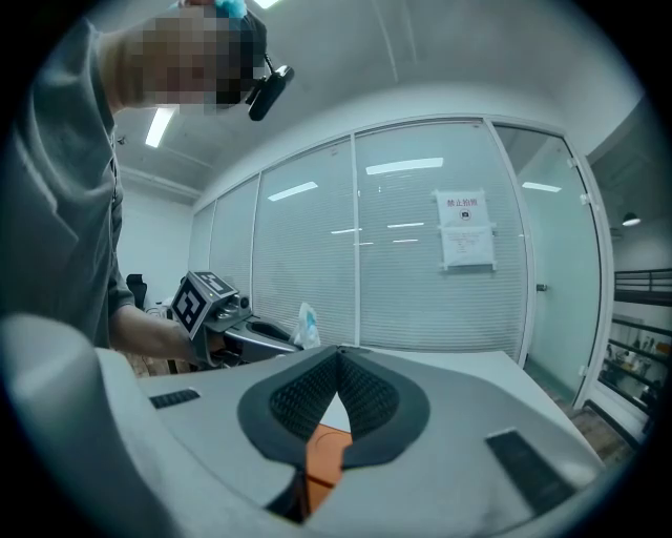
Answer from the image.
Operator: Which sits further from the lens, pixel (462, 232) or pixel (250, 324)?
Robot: Pixel (462, 232)
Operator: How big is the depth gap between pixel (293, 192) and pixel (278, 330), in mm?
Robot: Around 1085 mm
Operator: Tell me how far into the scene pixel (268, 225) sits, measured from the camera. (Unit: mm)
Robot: Around 1415 mm
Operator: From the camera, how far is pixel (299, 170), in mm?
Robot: Around 1308 mm
